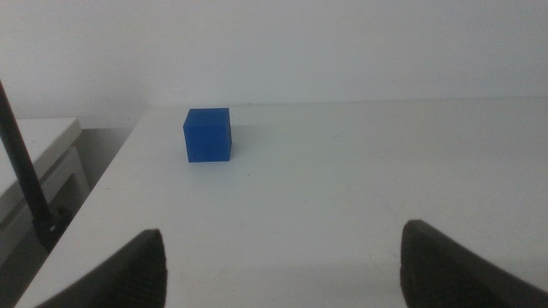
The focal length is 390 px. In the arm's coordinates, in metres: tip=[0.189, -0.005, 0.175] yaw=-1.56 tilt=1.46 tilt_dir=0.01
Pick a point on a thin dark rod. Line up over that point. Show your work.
Thin dark rod: pixel (25, 185)
Going straight down, the gripper lands: below the image
Error right in the image: about -0.296 m
Error up in the image: about 0.295 m
Image right, in the arm's axes = (cos(yaw), sin(yaw)) = (cos(-1.56), sin(-1.56)) = (0.011, -1.000)
Image up, in the arm's axes = (-sin(yaw), cos(yaw)) = (1.000, 0.011)
Move = error right * image right + error up * image up = -0.296 * (0.011, -1.000) + 0.295 * (1.000, 0.011) = (0.292, 0.299) m
Target = tip + move = (0.189, -0.005) + (0.292, 0.299) = (0.481, 0.294) m
Length of the move = sqrt(0.292^2 + 0.299^2) = 0.418 m
Lined up to begin with (within 0.02 m)? 0.418 >= 0.02, so no
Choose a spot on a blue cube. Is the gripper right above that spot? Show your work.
Blue cube: pixel (208, 134)
Going straight down, the gripper lands: below the image
Error right in the image: about -0.086 m
Error up in the image: about 0.338 m
Image right, in the arm's axes = (cos(yaw), sin(yaw)) = (cos(-1.56), sin(-1.56)) = (0.011, -1.000)
Image up, in the arm's axes = (-sin(yaw), cos(yaw)) = (1.000, 0.011)
Move = error right * image right + error up * image up = -0.086 * (0.011, -1.000) + 0.338 * (1.000, 0.011) = (0.337, 0.090) m
Target = tip + move = (0.189, -0.005) + (0.337, 0.090) = (0.526, 0.085) m
Length of the move = sqrt(0.337^2 + 0.090^2) = 0.349 m
Lined up (within 0.02 m)? 0.349 >= 0.02, so no
